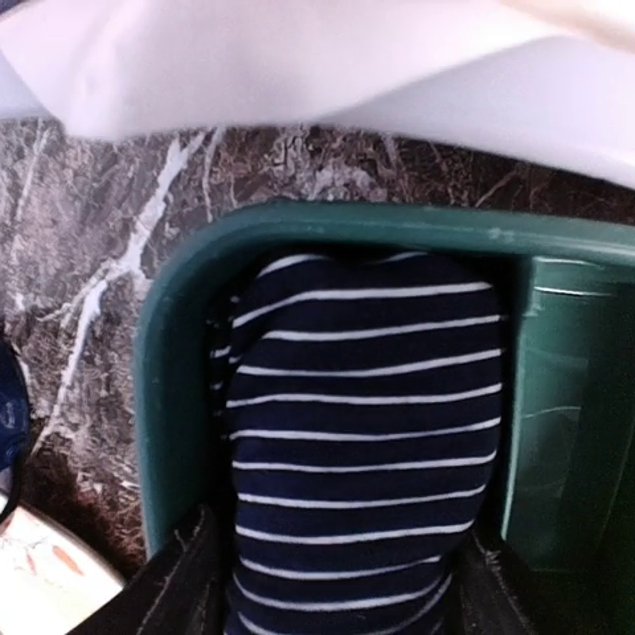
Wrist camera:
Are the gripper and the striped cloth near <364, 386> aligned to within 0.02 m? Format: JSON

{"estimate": false}

